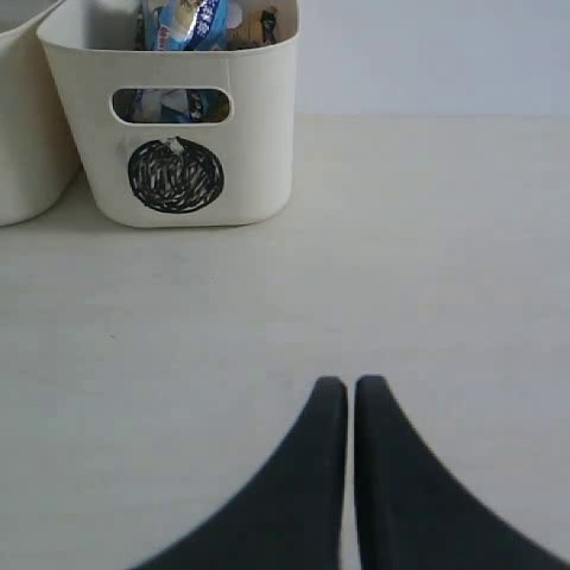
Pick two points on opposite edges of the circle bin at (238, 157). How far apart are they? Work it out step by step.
Physical size ≈ 15.7 cm
Edge pixels: (67, 114), (293, 114)
Size in the image = 293 − 67 = 226 px
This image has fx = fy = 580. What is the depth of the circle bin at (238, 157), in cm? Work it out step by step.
Distance = focal length × physical size ÷ size in the image = 580 × 15.7 ÷ 226 = 40.3 cm
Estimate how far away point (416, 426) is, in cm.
31.8
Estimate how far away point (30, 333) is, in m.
0.367
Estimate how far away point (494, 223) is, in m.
0.489
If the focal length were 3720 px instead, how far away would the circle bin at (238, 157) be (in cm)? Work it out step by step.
Distance = focal length × physical size ÷ size in the image = 3720 × 15.7 ÷ 226 = 258.4 cm
